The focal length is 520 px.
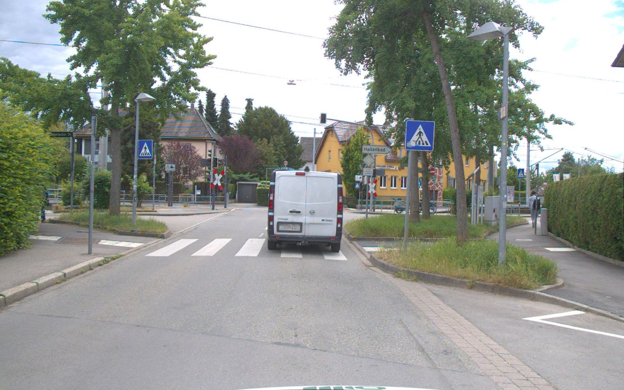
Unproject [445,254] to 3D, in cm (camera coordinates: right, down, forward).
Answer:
(240, 112, 978)

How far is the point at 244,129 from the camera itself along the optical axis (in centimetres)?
7751

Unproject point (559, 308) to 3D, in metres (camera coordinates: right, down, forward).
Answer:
(3.33, 1.53, 7.22)

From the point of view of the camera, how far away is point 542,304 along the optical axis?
7542mm

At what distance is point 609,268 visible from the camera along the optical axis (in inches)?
411

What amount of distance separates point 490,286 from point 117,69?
14.2 metres

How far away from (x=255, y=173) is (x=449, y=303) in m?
56.3

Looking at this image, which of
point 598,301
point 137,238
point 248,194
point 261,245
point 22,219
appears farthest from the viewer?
point 248,194

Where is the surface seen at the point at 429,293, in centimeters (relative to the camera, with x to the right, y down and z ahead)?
(172, 149, 804)

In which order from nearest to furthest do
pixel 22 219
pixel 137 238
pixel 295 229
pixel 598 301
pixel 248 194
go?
pixel 598 301 → pixel 22 219 → pixel 295 229 → pixel 137 238 → pixel 248 194

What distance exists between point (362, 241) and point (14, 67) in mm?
14698

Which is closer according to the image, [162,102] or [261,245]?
[261,245]

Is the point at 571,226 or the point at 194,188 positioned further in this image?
the point at 194,188

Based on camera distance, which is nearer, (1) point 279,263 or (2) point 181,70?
(1) point 279,263

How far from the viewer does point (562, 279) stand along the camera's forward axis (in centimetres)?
866

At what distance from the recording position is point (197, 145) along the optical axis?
66.3 metres

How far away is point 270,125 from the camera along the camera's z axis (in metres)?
75.2

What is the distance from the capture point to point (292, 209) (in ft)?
40.4

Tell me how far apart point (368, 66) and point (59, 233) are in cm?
995

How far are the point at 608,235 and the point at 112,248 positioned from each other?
449 inches

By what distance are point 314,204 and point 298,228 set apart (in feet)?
2.13

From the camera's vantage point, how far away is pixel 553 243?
49.8ft

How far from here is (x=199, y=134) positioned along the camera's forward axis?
66411mm
